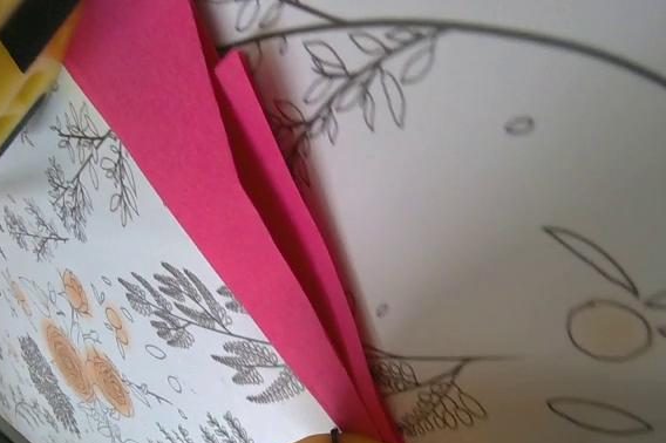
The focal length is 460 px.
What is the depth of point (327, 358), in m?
0.083
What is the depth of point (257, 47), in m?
0.069
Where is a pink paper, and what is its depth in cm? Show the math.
Location: (264, 175)
Edge pixels: (218, 65), (382, 438)
Span in pixels = sqrt((382 - 218)^2 + (438 - 65)^2) = 407 px
Real span ≈ 7.0 cm
Distance = focal length * real span / span in pixels = 460 * 7.0 / 407 = 7.9 cm
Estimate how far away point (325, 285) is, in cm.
7.7
